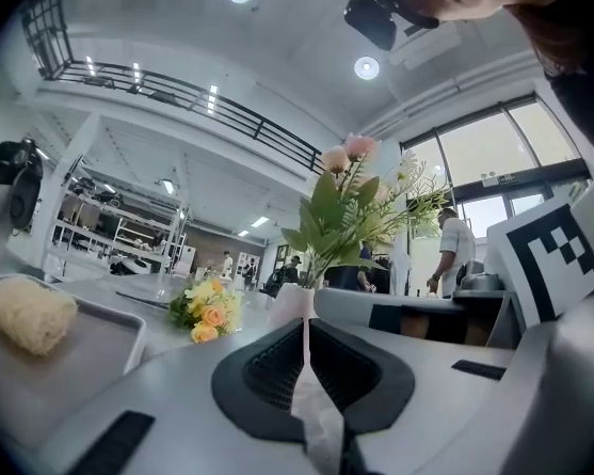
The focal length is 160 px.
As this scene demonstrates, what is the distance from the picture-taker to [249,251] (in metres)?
5.498

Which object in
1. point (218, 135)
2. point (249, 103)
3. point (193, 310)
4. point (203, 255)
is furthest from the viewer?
point (203, 255)

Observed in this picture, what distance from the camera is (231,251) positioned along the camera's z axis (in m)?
5.334

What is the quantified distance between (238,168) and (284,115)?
1819mm

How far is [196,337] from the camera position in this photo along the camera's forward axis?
0.668ft

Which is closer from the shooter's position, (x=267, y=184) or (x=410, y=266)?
(x=410, y=266)

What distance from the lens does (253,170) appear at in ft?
8.122

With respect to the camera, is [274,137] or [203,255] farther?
[203,255]

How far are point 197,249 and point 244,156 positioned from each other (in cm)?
411.6

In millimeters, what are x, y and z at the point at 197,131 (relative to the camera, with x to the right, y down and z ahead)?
(-1493, -1571, 1961)

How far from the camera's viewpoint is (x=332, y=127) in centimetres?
368.1

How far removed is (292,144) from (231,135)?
122.8cm

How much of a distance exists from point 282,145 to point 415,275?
3318 millimetres

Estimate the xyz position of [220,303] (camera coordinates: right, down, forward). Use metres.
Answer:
(-0.143, 0.122, 0.272)

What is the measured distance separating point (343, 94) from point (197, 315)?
4.587 metres

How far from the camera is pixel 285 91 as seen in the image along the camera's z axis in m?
3.009

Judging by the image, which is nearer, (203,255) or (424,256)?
(424,256)

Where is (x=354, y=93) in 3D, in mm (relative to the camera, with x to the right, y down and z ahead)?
(1278, -3351, 2855)

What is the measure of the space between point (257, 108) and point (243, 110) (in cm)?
51.2

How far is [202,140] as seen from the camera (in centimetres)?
200.6

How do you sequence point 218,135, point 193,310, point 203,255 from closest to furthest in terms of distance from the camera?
point 193,310
point 218,135
point 203,255

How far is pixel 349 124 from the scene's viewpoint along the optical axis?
3.654 m

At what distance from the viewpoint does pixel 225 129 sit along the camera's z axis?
2.133 metres
